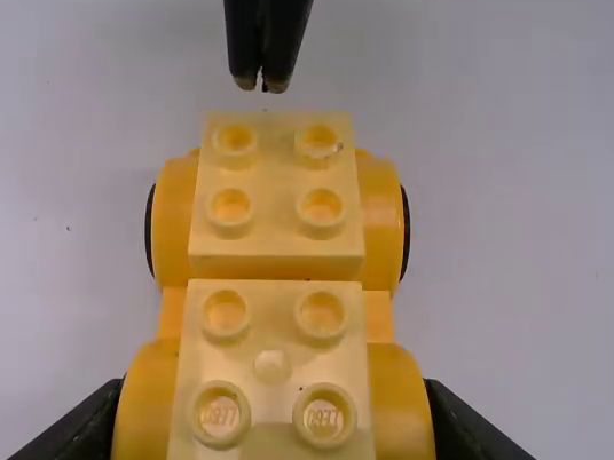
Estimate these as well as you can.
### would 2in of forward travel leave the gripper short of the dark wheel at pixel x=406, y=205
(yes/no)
no

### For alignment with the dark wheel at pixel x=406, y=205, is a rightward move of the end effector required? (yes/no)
yes

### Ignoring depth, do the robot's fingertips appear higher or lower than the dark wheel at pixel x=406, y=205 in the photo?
lower

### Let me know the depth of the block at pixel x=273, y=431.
about 2.7in

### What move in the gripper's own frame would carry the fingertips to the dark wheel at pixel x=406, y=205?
right: 1.3in / up: 1.3in / forward: 1.3in

